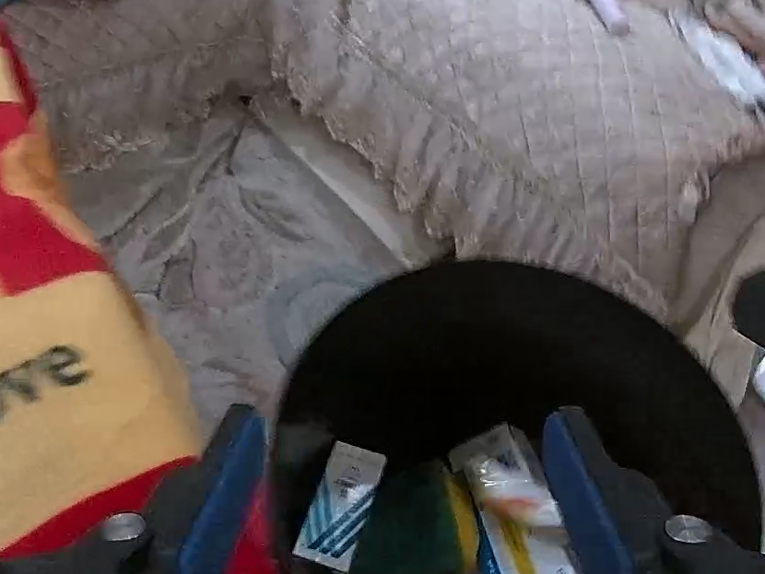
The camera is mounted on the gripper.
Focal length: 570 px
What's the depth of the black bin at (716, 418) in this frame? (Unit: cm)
22.9cm, roughly.

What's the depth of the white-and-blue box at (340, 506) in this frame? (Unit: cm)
27.5cm, roughly.

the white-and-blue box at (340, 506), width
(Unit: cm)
Around 2.9cm, I'd say.

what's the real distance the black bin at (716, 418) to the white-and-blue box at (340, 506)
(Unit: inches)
Around 7.5in, point to point.

